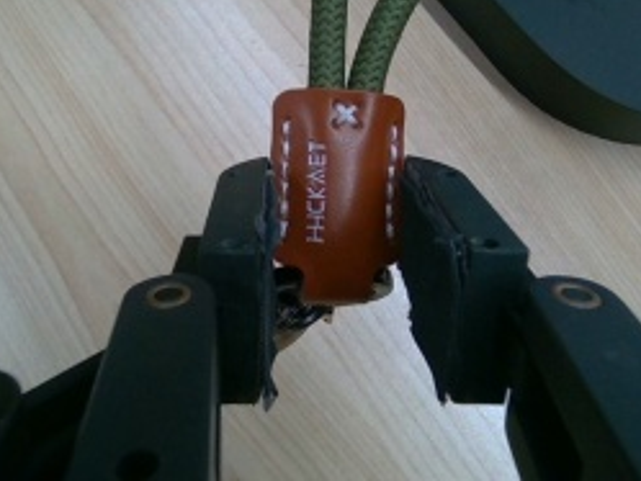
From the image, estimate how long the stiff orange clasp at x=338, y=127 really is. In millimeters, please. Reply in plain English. Physically, the stiff orange clasp at x=338, y=127 is about 37 mm in length.
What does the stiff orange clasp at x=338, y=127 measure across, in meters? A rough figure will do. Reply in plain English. From the image, the width of the stiff orange clasp at x=338, y=127 is estimated at 0.02 m.
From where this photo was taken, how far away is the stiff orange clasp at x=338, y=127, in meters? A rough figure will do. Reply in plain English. The stiff orange clasp at x=338, y=127 sits 0.10 m from the camera.
